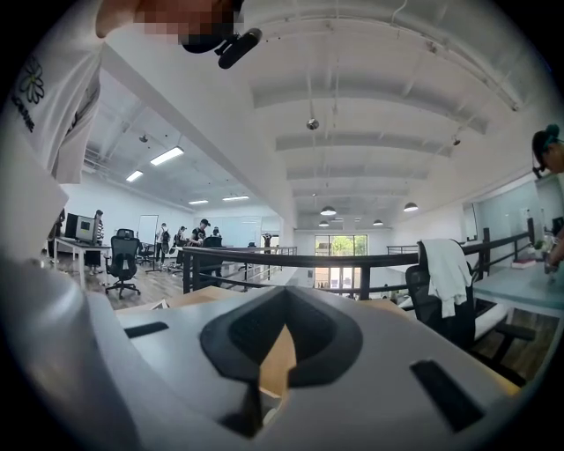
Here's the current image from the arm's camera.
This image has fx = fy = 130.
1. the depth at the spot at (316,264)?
approximately 2.8 feet
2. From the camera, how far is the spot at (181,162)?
approximately 12.4 feet
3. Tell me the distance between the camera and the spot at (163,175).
approximately 14.5 feet
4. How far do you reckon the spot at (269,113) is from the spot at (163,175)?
approximately 17.6 feet
